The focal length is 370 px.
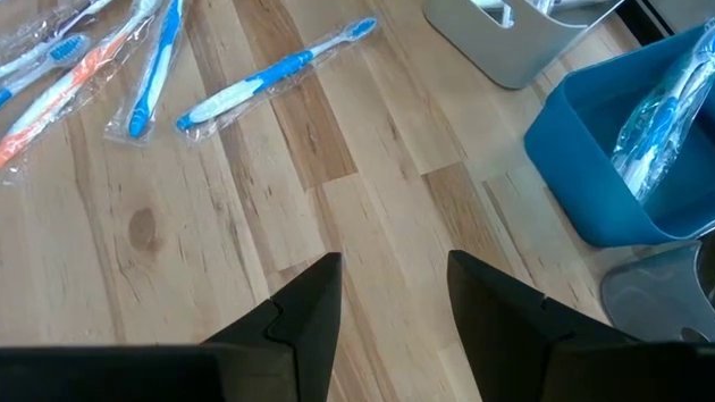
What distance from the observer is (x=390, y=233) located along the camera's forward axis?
0.856 ft

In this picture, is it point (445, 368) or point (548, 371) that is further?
point (445, 368)

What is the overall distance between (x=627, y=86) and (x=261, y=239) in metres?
0.331

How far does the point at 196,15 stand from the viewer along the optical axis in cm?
30.9

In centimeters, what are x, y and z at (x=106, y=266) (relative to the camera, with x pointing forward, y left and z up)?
(23.4, 15.9, -4.1)

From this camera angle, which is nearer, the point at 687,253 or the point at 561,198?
the point at 687,253

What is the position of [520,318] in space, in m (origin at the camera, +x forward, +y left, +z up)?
(0.065, -0.029, -0.021)

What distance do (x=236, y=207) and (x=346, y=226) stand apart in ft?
0.254

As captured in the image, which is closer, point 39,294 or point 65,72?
point 39,294

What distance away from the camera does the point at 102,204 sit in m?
0.247

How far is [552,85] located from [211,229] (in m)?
0.309

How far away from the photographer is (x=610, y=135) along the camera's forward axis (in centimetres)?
31.1

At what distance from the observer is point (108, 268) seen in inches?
9.18

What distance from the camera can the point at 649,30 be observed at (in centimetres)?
34.7

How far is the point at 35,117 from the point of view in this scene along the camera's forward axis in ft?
0.852

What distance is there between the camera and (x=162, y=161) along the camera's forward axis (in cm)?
26.2

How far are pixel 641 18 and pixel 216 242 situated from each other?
1.437ft
